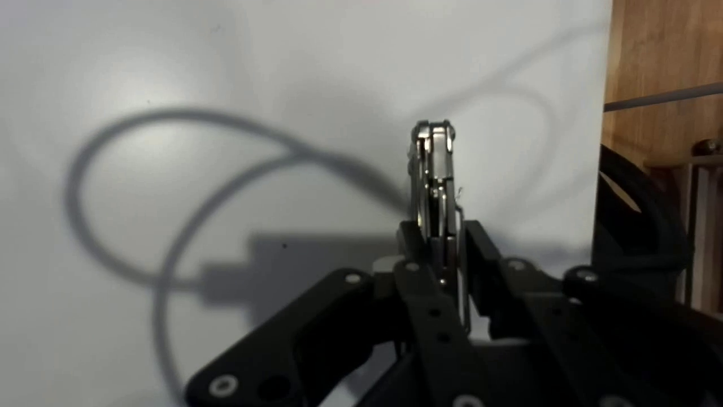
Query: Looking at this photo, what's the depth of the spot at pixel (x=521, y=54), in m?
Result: approximately 0.214 meters
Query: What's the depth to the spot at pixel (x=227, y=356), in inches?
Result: approximately 3.6 inches
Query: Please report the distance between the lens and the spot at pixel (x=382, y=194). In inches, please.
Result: approximately 7.8 inches
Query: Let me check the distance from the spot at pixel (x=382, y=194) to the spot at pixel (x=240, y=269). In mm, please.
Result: approximately 73 millimeters
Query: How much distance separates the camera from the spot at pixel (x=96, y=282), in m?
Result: approximately 0.171 meters
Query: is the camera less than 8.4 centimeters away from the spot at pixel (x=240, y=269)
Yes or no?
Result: no
